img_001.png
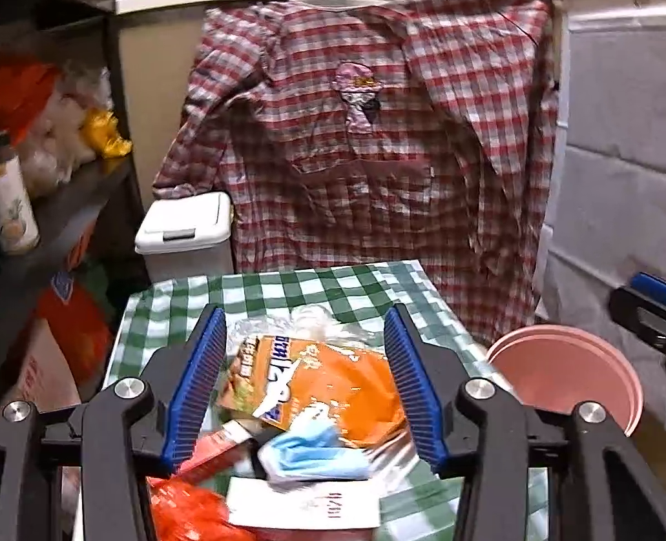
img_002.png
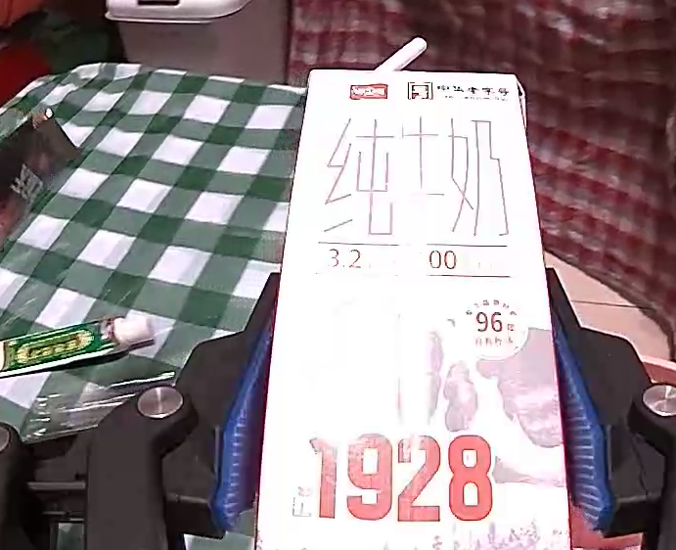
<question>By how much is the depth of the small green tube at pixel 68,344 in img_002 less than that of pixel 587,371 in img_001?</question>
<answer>19.0 cm</answer>
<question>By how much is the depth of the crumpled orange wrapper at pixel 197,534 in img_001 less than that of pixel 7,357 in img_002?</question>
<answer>11.6 cm</answer>
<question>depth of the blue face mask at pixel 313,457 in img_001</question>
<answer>30.6 cm</answer>
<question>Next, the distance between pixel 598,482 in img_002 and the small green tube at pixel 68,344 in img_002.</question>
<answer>33.0 cm</answer>
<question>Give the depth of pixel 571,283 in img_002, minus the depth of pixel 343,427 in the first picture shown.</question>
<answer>38.7 cm</answer>
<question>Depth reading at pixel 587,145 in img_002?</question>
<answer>66.6 cm</answer>
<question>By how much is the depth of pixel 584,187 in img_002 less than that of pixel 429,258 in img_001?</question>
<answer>22.6 cm</answer>
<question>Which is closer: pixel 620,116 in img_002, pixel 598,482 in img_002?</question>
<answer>Pixel 598,482 in img_002</answer>
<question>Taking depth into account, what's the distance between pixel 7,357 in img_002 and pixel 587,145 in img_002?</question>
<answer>64.0 cm</answer>
